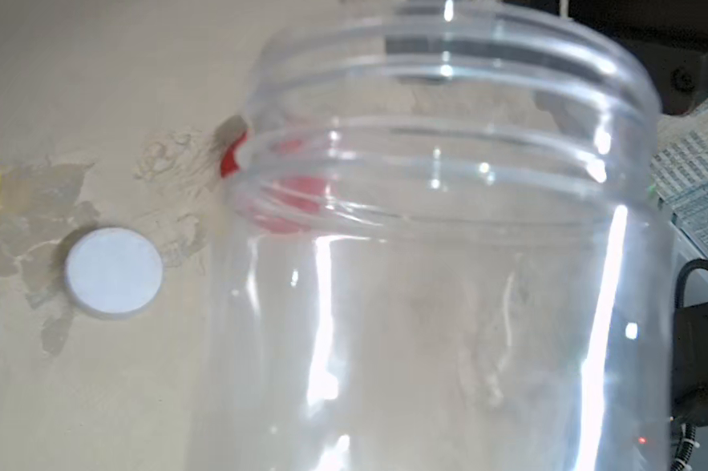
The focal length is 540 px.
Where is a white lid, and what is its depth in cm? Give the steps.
Pixel: (111, 261)
Edge pixels: (114, 227), (114, 317)
Apparent size = 317 − 227 = 90 px
True size ≈ 5.3 cm
Depth = focal length × true size / apparent size = 540 × 5.3 / 90 = 31.8 cm
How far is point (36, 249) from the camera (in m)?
0.318
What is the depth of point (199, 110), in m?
0.406
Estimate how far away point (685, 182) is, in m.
0.714
